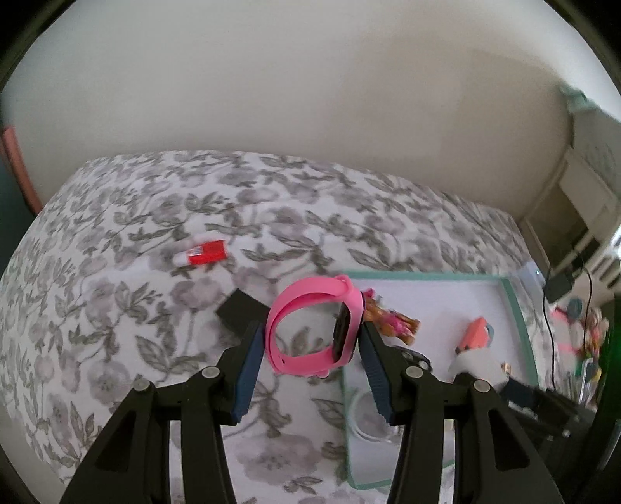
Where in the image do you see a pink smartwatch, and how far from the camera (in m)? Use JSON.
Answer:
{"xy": [311, 330], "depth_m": 0.252}

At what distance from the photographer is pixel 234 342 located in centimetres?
23.3

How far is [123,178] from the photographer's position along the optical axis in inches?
15.09

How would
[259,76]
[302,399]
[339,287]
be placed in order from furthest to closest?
[259,76], [302,399], [339,287]

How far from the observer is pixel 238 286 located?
0.27 meters

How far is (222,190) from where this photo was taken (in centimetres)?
37.0

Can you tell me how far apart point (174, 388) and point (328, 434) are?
0.18m

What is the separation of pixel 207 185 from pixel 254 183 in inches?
3.29

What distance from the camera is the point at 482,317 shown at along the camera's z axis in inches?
9.84

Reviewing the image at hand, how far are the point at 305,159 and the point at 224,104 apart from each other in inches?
8.56

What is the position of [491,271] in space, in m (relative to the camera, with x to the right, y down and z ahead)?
(0.312, 0.008, 0.323)

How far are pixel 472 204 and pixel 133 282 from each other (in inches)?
25.62

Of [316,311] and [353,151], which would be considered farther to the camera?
[353,151]

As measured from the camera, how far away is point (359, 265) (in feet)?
1.00

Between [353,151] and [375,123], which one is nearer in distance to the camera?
[375,123]

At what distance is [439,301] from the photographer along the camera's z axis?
11.09 inches

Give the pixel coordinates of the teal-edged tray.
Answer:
[516, 306]

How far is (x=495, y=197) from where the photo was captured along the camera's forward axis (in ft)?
1.53

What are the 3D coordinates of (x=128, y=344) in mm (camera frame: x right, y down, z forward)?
(-211, 91, 208)
